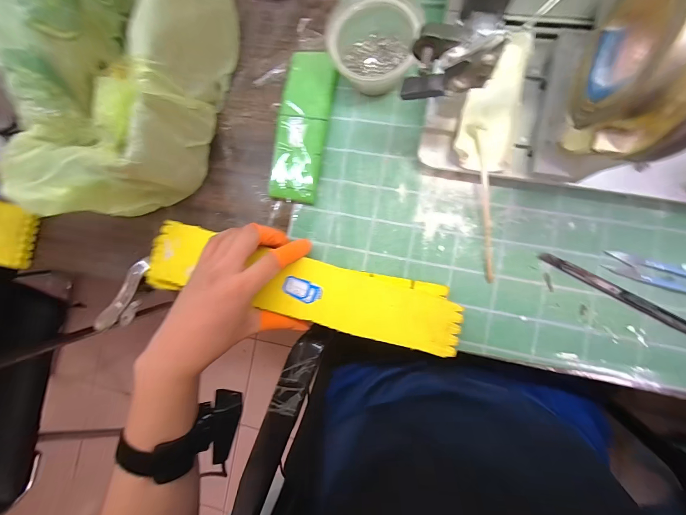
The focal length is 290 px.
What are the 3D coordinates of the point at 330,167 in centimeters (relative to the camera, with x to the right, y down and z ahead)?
(-1.5, -10.7, 34.1)

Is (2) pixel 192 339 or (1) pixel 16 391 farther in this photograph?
(1) pixel 16 391

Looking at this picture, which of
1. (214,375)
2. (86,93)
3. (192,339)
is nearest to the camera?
(192,339)

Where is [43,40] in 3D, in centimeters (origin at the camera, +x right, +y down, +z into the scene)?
(-30.1, -21.8, 28.9)

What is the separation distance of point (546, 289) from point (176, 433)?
0.391 m

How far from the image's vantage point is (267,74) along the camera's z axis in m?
0.364

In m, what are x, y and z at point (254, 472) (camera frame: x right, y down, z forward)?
(-0.118, 0.286, 0.383)

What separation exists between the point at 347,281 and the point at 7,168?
0.345 meters

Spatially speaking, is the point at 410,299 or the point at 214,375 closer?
the point at 410,299

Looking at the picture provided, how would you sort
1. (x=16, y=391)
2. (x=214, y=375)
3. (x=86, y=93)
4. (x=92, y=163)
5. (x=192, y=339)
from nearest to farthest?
1. (x=192, y=339)
2. (x=92, y=163)
3. (x=86, y=93)
4. (x=16, y=391)
5. (x=214, y=375)

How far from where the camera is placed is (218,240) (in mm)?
301

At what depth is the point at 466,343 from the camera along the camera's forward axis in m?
0.307

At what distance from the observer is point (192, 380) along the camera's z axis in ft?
0.886

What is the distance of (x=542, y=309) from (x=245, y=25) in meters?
0.494

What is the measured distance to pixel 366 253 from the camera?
1.083 ft

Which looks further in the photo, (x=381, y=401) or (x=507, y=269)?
(x=381, y=401)

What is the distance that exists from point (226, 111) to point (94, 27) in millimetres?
152

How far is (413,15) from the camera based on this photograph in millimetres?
296

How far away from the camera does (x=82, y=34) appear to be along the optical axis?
0.313 m

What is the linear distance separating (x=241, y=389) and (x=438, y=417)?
919 mm

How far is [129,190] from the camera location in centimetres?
31.1

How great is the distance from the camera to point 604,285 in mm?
292

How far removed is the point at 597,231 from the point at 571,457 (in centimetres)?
22.5
